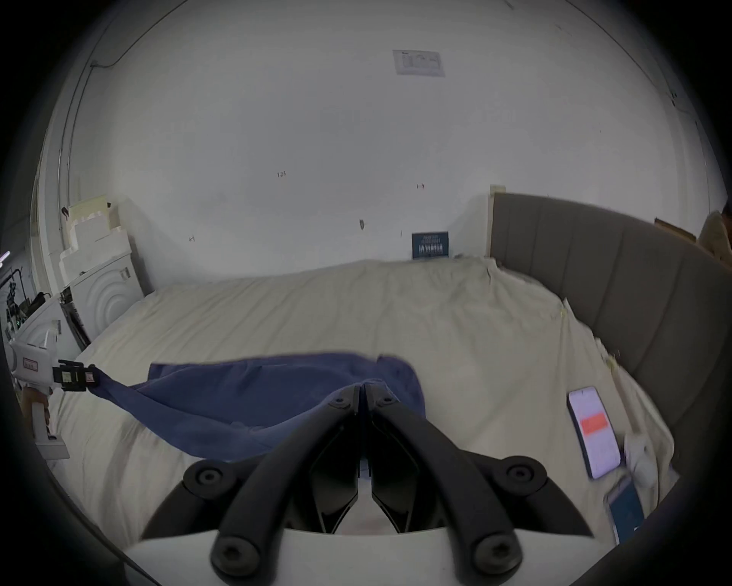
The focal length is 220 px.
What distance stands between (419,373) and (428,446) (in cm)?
32.7

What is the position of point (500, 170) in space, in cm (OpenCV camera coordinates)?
(63.6, -58.3, 79.2)

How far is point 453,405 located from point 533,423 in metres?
0.133

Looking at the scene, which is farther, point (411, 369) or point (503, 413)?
point (411, 369)

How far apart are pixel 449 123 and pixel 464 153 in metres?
0.155

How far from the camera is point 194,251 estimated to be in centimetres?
98.2

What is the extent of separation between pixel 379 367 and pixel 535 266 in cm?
57.1

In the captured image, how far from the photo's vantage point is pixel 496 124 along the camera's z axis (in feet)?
2.257

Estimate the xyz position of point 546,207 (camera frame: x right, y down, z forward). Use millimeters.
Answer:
(524, -250, 453)

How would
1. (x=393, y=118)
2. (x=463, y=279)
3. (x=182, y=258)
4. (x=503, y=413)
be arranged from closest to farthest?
(x=503, y=413) < (x=463, y=279) < (x=393, y=118) < (x=182, y=258)

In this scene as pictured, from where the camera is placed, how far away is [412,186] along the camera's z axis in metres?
0.857

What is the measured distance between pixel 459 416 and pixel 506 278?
1.691 feet

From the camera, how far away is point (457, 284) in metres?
0.646

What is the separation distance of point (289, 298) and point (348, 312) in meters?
0.242

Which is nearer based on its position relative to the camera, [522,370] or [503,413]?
[503,413]

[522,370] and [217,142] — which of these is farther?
[217,142]

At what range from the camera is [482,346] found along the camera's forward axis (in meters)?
0.386

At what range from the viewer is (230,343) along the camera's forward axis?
1.582ft

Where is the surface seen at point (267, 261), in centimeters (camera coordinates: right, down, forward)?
(-49.5, -16.3, 100.8)

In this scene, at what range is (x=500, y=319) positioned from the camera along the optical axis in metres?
0.449

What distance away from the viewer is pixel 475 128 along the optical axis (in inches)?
28.12

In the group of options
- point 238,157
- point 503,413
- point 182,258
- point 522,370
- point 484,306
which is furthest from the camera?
point 182,258

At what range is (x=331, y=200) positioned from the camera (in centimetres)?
88.8
